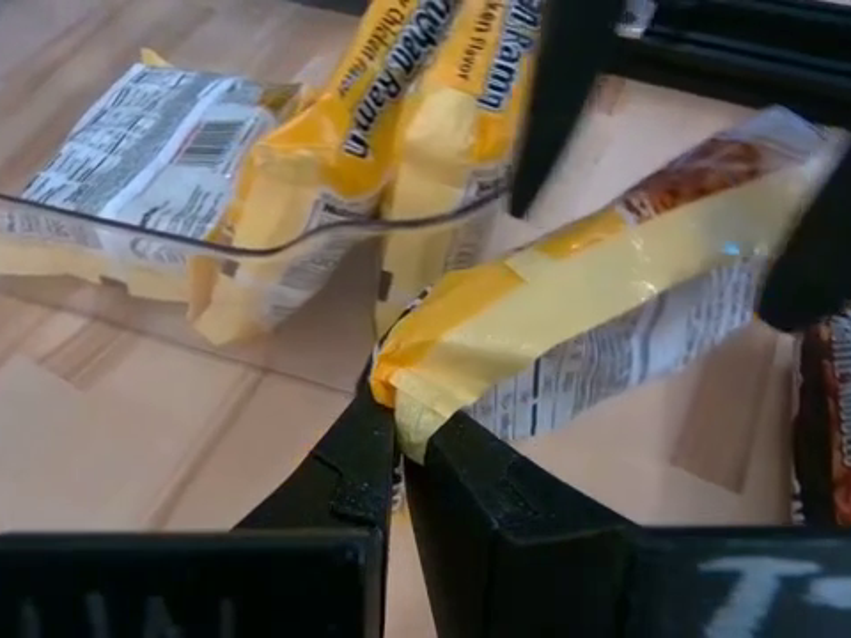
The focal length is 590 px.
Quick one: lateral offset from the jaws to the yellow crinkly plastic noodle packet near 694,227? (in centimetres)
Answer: right: 4.6 cm
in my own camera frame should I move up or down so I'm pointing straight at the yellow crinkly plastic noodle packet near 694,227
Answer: up
